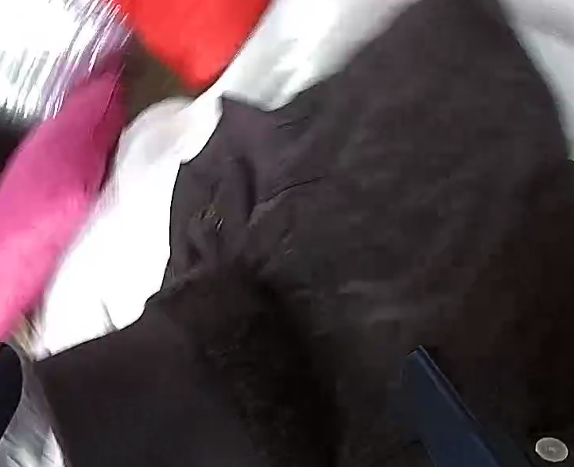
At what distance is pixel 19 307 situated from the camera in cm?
69.2

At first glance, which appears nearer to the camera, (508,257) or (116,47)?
(508,257)

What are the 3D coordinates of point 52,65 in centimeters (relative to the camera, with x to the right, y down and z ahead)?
(-47.5, -34.5, 87.6)

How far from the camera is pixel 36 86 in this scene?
90.2 centimetres

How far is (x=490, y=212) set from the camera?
171 millimetres

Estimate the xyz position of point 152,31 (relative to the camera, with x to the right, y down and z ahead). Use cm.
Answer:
(-20.6, -32.0, 70.4)

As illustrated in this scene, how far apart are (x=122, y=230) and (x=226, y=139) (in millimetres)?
239

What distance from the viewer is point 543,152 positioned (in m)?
0.16

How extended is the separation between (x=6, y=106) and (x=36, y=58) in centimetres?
14.3

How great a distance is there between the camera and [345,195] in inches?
9.87

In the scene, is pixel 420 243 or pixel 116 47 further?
pixel 116 47

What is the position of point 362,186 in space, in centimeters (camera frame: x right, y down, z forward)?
(3.8, -2.3, 24.3)

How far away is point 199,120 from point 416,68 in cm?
40.4

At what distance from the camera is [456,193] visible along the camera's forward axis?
0.612 feet

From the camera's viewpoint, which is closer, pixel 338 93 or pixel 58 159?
pixel 338 93

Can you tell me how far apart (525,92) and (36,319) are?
78.1 cm

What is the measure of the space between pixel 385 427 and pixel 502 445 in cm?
11.0

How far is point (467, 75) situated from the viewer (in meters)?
0.20

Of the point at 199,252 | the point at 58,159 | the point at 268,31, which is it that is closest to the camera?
the point at 199,252

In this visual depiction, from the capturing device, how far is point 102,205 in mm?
608

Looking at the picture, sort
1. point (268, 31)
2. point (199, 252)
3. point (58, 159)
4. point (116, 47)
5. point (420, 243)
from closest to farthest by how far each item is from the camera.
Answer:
1. point (420, 243)
2. point (199, 252)
3. point (268, 31)
4. point (58, 159)
5. point (116, 47)

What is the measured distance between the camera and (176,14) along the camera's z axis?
0.67 meters

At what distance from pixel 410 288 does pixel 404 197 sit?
0.04 meters
